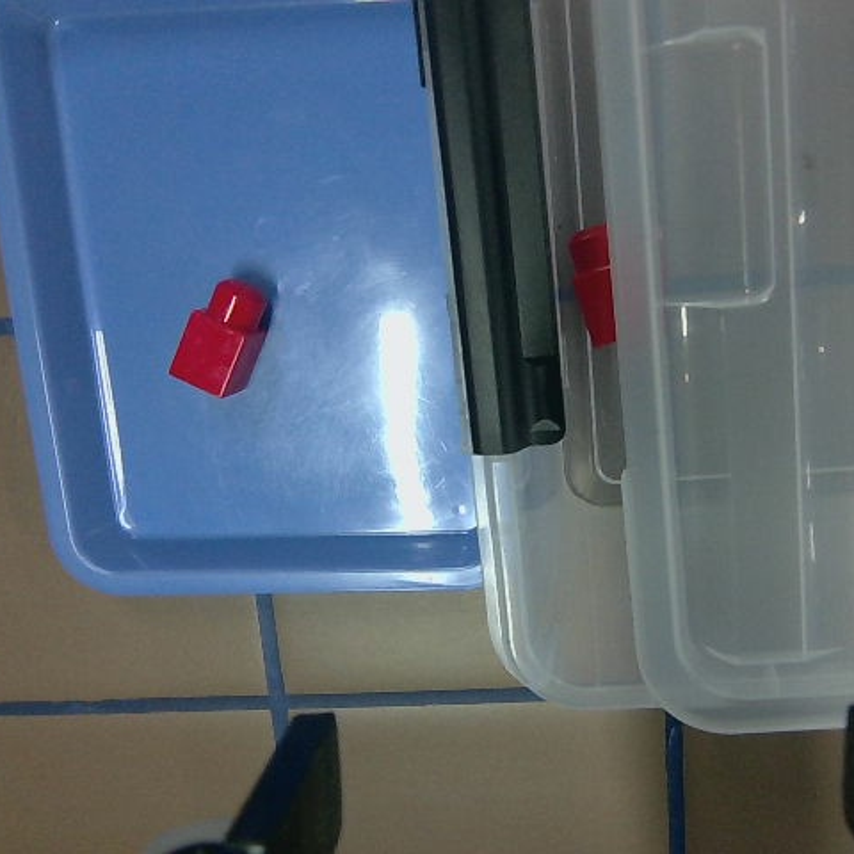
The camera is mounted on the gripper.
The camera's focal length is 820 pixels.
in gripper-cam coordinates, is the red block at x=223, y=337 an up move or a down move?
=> Up
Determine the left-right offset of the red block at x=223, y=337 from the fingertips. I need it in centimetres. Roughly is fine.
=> Left 17 centimetres
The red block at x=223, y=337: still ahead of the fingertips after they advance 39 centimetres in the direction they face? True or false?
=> False
